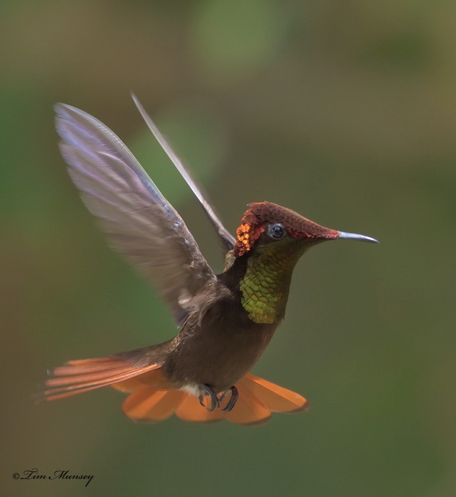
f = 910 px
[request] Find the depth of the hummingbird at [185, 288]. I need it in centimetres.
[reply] 21.1 cm.
